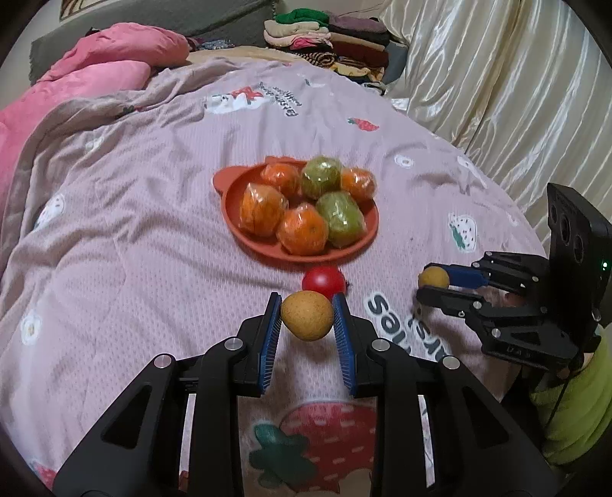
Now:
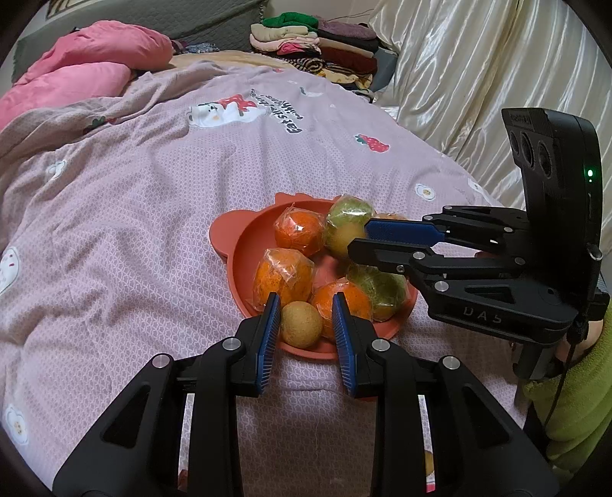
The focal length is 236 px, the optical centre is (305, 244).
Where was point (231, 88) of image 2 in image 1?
[242, 81]
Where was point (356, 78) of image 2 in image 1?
[368, 71]
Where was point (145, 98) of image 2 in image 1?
[166, 91]
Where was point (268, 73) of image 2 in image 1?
[278, 67]
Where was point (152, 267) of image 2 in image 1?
[170, 201]
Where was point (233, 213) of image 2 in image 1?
[231, 167]
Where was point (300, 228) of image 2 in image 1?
[278, 174]
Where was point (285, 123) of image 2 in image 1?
[285, 109]
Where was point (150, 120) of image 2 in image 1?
[171, 108]
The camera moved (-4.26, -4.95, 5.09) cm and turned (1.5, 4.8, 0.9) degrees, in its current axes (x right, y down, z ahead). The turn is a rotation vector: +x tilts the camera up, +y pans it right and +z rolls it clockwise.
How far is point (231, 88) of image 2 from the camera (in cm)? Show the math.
Same point in image 1: (242, 81)
Lens distortion: too large to triangulate
Depth by eye ≈ 42.9 cm
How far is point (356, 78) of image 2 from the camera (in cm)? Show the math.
Same point in image 1: (368, 71)
Lens distortion: too large to triangulate
Depth by eye ≈ 140.0 cm
